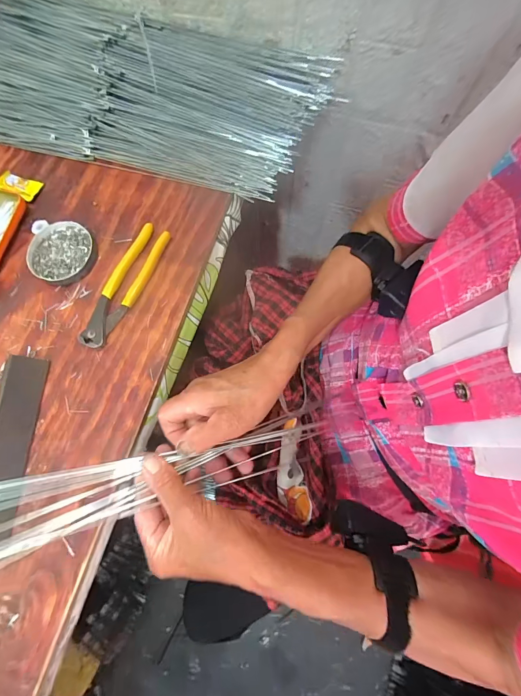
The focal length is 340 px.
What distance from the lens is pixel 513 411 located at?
210 millimetres

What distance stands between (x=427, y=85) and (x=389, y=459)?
0.481 meters

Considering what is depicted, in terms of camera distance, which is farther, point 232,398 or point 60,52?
point 60,52

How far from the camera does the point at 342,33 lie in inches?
16.41

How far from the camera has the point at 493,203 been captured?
0.222 meters

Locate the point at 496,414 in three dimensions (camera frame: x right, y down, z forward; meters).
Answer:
(0.146, 0.040, 0.222)

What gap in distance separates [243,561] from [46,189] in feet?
1.656

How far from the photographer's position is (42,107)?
1.447 ft

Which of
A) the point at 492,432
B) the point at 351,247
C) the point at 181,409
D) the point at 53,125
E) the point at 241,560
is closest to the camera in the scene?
the point at 492,432

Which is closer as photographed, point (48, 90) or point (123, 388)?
point (123, 388)

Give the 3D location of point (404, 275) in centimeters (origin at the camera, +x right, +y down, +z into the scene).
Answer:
(14.8, -7.6, 35.8)

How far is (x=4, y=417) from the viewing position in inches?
13.78

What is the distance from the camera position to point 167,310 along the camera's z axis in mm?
395

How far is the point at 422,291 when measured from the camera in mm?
288

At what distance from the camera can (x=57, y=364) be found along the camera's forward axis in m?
0.380

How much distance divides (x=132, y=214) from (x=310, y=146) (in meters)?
0.345

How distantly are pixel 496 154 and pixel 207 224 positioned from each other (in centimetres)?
29.9

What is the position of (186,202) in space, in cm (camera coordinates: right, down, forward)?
(-9.7, -19.0, 42.7)

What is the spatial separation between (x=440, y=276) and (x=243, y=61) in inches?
16.12

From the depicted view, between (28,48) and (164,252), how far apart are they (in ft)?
1.164

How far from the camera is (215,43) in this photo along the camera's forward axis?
0.451 meters

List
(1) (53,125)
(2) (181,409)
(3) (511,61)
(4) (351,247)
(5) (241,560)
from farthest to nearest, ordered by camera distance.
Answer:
1. (1) (53,125)
2. (3) (511,61)
3. (4) (351,247)
4. (2) (181,409)
5. (5) (241,560)

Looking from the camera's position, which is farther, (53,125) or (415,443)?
(53,125)
